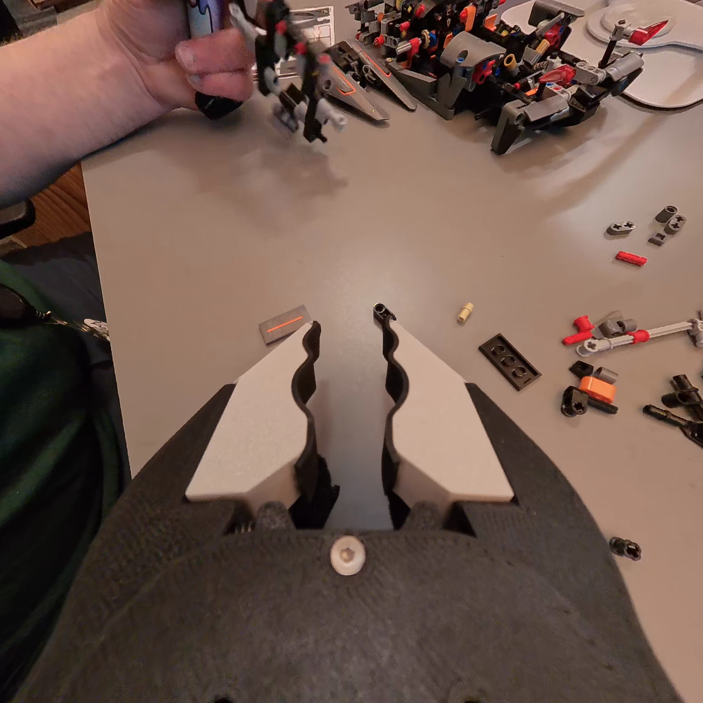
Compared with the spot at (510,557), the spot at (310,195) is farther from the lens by 7.4 inches.
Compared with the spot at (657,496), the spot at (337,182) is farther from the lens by 4.2 inches.
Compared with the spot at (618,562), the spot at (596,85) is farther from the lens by 3.9 inches.
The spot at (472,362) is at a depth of 6.8 inches.
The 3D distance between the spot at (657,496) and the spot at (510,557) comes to 5.7 inches.
